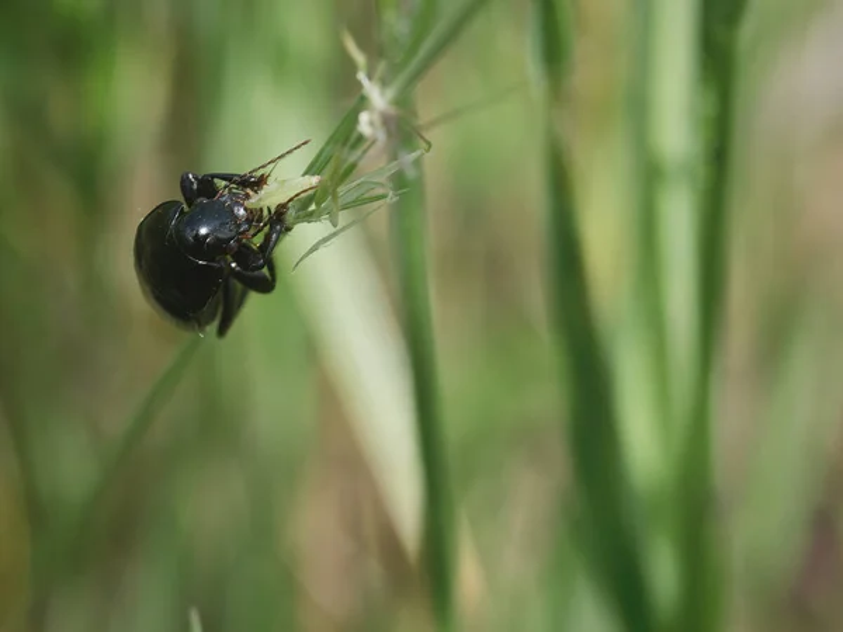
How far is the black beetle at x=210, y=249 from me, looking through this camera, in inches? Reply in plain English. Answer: The camera sees the black beetle at x=210, y=249 at a depth of 3.3 in.
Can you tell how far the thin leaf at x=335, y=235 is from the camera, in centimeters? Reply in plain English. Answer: Relative to the camera, the thin leaf at x=335, y=235 sits at a depth of 6.7 cm.
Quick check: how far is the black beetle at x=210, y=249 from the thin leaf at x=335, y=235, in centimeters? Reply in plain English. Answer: distance from the black beetle at x=210, y=249 to the thin leaf at x=335, y=235 is roughly 1.9 cm
